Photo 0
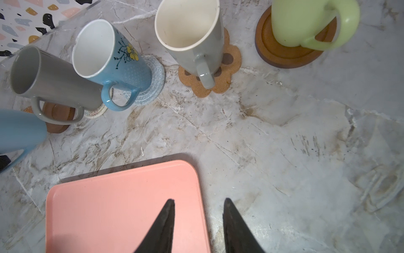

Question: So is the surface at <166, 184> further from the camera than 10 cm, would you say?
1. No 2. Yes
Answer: 2

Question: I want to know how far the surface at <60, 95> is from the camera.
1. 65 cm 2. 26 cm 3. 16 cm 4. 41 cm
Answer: 2

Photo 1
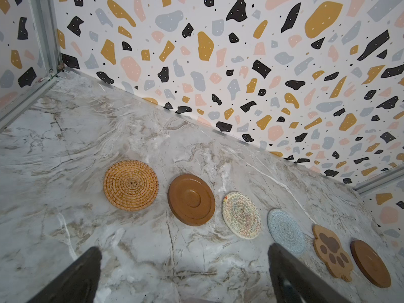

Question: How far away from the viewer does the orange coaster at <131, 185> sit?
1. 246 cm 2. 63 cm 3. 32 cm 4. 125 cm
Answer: 3

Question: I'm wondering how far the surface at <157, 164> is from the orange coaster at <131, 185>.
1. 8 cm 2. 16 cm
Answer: 1

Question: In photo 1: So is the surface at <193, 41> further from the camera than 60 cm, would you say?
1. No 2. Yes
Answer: 1

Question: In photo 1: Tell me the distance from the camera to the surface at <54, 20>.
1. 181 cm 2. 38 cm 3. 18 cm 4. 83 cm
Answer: 2

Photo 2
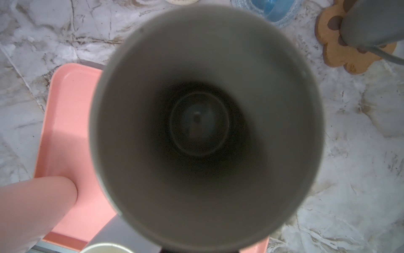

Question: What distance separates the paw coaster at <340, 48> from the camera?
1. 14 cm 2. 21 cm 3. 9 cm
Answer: 2

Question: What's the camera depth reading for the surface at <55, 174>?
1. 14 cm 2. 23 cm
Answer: 2

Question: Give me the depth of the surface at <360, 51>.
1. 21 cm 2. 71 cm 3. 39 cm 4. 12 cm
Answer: 1

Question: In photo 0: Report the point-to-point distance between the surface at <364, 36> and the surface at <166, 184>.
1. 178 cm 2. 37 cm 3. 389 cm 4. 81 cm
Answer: 2

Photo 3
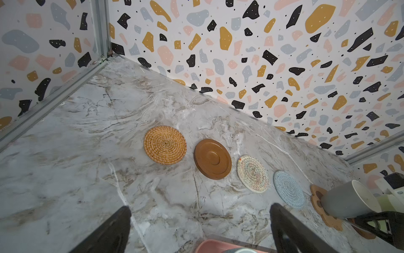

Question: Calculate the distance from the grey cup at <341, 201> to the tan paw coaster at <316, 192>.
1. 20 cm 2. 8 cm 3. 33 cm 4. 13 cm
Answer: 2

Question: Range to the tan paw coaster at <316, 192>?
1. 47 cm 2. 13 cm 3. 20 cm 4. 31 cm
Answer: 1

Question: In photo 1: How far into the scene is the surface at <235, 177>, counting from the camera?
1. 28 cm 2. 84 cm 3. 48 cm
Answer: 3

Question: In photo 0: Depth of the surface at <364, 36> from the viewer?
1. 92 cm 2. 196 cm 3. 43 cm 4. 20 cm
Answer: 4

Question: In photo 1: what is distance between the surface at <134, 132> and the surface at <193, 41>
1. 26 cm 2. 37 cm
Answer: 1

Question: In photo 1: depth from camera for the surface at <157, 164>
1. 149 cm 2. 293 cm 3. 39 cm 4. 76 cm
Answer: 3

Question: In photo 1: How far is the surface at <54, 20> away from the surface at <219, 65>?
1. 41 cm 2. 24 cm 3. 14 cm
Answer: 1

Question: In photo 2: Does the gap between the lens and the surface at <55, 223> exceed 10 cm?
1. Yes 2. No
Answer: 1

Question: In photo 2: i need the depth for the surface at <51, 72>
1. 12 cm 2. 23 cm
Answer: 2

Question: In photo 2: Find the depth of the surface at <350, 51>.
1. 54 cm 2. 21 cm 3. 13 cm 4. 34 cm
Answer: 2

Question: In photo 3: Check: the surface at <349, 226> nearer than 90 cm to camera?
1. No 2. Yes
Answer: 2

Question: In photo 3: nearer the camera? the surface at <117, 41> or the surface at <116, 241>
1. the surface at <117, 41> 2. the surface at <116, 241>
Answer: 2

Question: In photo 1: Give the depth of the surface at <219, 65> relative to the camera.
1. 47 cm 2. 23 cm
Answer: 1

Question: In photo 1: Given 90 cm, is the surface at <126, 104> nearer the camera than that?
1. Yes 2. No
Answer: 1

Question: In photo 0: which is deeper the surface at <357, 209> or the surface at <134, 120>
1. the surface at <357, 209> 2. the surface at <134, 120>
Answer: 2

